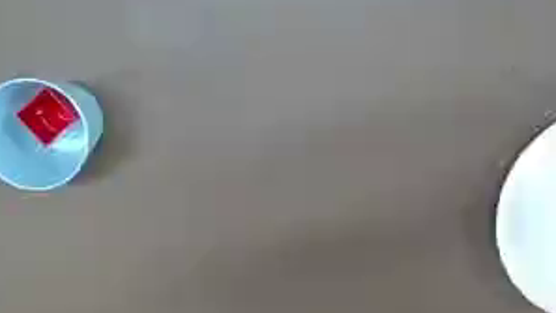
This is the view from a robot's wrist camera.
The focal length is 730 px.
1. Would you mind estimating how wide the red block at (45,119) is? Answer in a sentence.
The red block at (45,119) is roughly 0.036 m across.
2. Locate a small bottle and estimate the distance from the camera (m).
I'd need a view that shows the small bottle, and this one doesn't.
